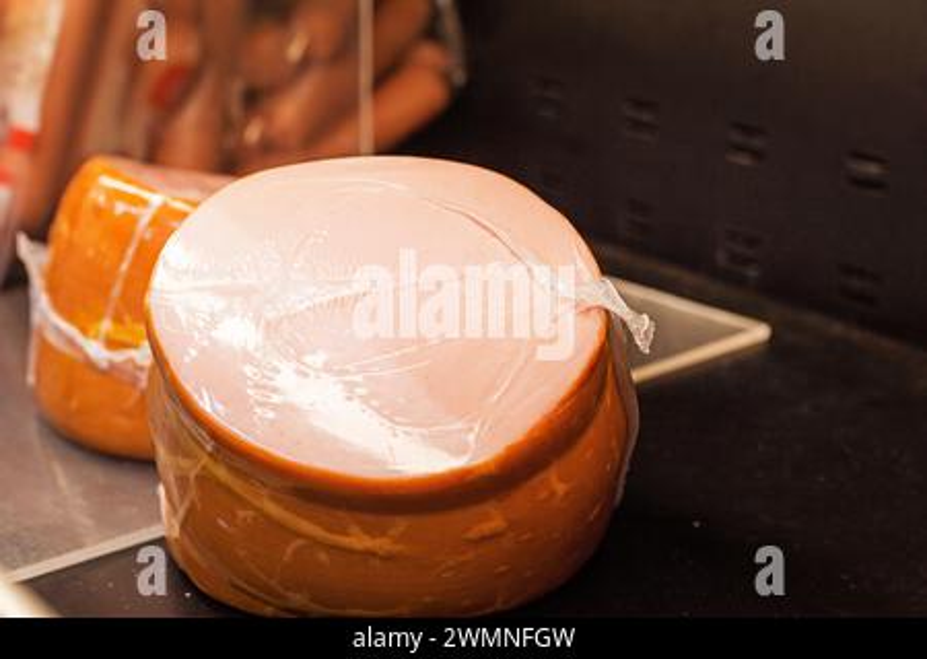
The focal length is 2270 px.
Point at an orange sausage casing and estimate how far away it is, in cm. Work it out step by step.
Position in the image: (104, 299)
Opposite edges: (79, 441), (128, 161)
Apparent size = √((128 − 79)² + (441 − 161)²) = 284 px
Real size ≈ 8.5 cm
Depth = focal length × real size ÷ apparent size = 2270 × 8.5 ÷ 284 = 67.9 cm
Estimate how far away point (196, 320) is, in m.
0.582
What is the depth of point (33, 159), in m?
0.787
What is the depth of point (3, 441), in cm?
69.7
